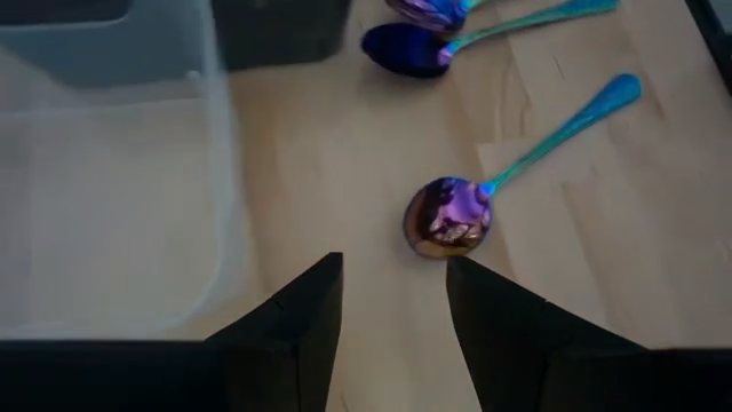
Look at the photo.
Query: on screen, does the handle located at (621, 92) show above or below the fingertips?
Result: above
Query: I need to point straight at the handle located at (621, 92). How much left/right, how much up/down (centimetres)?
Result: 16 right; 5 up
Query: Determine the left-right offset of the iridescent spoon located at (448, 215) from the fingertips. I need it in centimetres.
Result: 3 right
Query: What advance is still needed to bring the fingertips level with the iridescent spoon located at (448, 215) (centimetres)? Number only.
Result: 7
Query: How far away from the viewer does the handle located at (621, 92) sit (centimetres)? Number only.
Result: 24
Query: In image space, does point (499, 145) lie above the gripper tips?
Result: yes
